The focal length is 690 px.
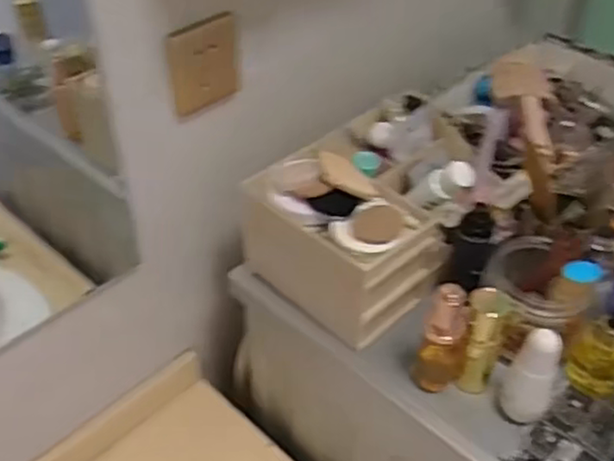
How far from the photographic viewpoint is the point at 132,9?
63.6cm

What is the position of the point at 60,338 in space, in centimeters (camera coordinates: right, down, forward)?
(-27.6, 12.1, 77.3)

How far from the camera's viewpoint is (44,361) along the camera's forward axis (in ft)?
2.529

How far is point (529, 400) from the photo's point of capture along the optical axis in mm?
623

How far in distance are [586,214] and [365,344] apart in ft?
0.868

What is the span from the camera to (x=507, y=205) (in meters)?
0.798

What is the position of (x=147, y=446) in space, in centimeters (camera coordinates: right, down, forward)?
(-19.8, 26.9, 85.9)

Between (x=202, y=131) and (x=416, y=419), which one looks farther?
(x=202, y=131)

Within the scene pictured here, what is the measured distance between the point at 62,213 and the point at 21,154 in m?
0.121

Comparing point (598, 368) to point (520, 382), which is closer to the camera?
point (520, 382)

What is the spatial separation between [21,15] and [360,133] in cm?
60.3

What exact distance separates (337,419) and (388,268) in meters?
0.220

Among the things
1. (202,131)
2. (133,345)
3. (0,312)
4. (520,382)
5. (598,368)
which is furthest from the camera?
(0,312)

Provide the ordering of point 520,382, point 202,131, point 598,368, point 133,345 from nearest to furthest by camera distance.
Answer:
point 520,382 → point 598,368 → point 202,131 → point 133,345

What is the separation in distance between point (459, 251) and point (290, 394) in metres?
0.279

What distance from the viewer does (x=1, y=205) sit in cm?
123.7

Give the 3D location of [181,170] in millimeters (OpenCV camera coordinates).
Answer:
(-138, -66, 757)

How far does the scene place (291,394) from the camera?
2.760ft

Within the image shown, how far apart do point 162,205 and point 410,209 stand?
26.8 cm

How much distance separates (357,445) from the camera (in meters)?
0.765

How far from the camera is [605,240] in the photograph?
0.818m

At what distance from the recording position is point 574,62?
101.1 cm

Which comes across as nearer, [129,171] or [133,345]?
[129,171]
